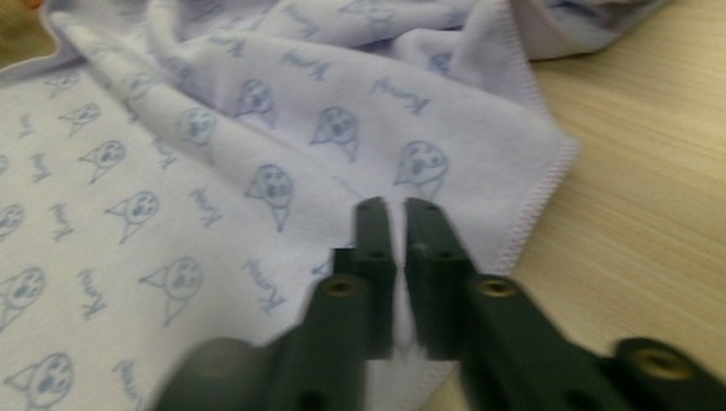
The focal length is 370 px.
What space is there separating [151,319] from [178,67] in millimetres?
148

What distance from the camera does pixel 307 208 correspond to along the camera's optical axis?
15.8cm

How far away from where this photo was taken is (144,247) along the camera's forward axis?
0.561 feet

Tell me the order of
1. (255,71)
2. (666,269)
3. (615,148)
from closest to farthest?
1. (666,269)
2. (615,148)
3. (255,71)

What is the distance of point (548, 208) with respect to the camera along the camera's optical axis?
0.508ft

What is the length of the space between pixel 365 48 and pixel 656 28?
0.519 ft

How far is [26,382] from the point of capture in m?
0.141

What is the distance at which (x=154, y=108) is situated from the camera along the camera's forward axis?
20.9 cm

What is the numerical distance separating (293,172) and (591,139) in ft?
0.448

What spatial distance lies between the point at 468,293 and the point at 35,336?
0.614 feet

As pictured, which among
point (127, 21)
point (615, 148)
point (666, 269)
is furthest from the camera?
point (127, 21)

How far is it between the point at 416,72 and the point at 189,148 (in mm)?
121

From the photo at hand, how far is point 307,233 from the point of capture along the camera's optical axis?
0.154 m

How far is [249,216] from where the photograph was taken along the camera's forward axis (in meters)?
0.167

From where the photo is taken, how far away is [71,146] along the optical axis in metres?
0.221

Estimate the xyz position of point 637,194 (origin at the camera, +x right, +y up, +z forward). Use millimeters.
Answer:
(113, 4, 152)

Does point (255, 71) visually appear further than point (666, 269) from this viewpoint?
Yes

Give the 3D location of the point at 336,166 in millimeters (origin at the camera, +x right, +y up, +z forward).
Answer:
(-12, 17, 171)

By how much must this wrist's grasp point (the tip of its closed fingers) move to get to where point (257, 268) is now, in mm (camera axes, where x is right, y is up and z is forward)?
(-51, -19, 39)

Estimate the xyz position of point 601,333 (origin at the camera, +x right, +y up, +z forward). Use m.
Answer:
(0.082, -0.044, 0.127)

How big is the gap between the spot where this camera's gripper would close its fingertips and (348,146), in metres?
0.069

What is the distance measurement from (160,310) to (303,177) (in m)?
0.080

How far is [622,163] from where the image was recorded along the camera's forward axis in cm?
16.0

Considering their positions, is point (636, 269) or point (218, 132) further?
point (218, 132)

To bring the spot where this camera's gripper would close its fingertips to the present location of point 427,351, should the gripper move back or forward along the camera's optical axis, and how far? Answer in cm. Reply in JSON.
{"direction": "back", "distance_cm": 3.6}

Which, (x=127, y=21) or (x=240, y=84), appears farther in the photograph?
(x=127, y=21)

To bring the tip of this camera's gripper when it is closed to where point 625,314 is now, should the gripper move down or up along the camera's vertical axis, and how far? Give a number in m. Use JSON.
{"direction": "down", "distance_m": 0.032}
